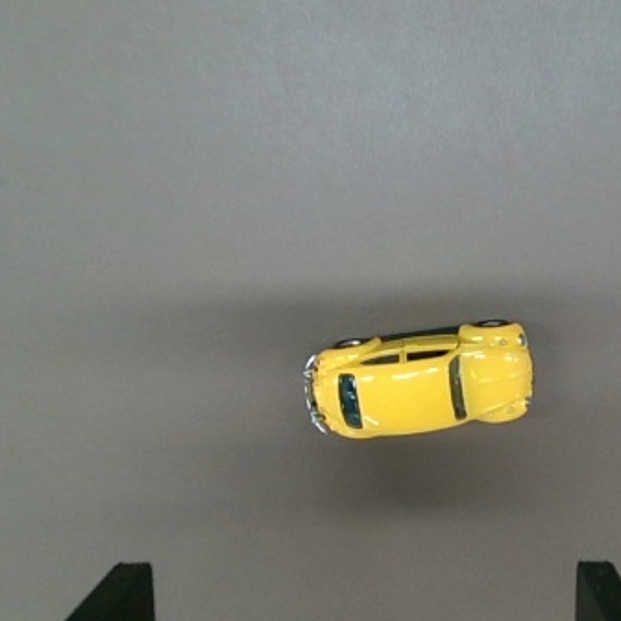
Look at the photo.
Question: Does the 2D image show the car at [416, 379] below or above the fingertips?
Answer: above

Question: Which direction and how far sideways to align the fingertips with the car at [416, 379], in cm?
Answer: right: 1.2

